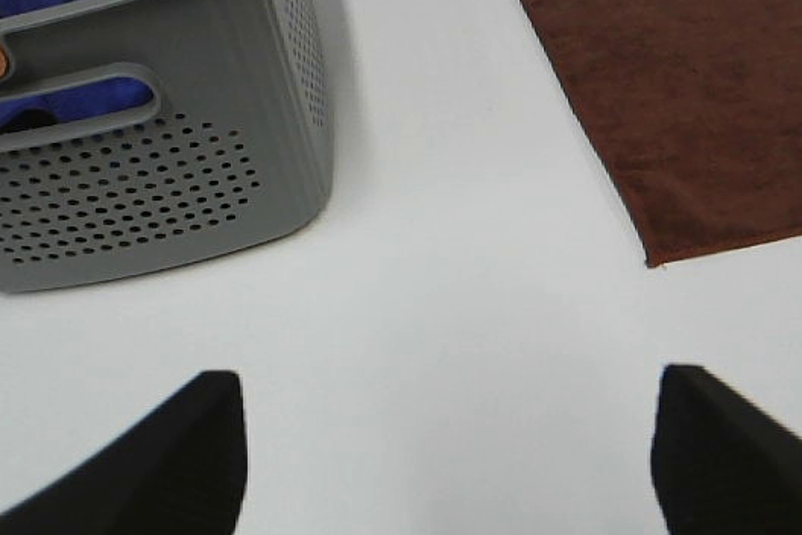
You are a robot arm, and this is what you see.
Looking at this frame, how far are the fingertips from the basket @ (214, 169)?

12.8 inches

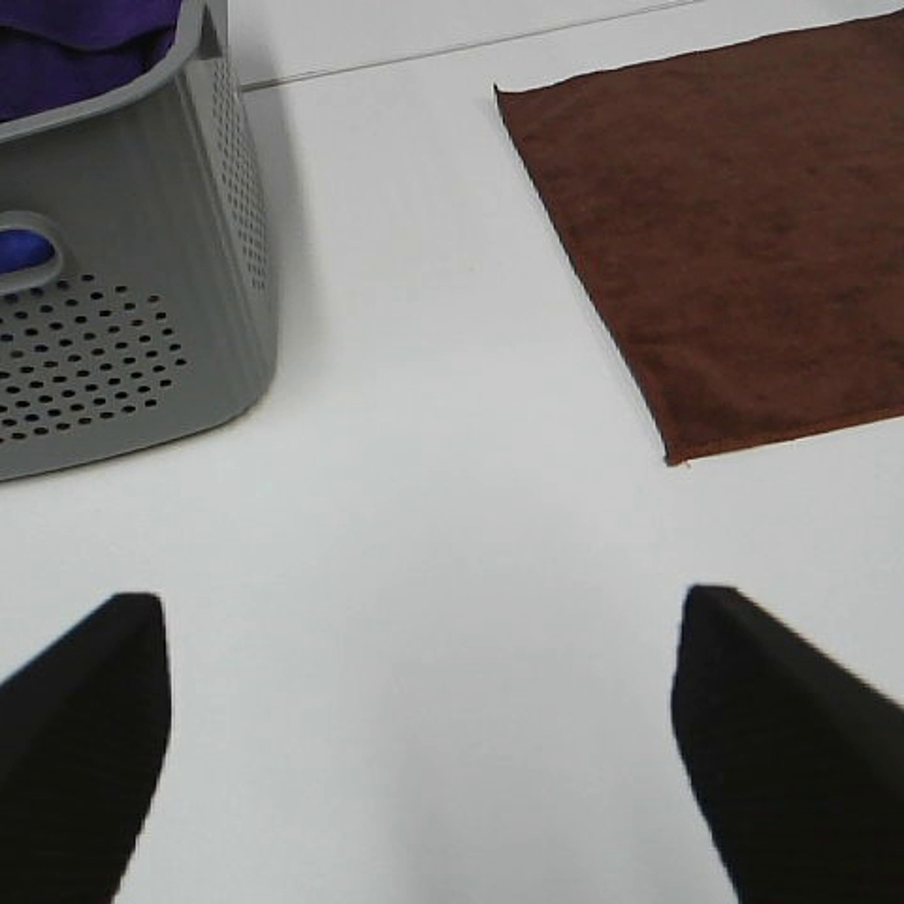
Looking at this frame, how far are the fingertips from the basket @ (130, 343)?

12.8 inches

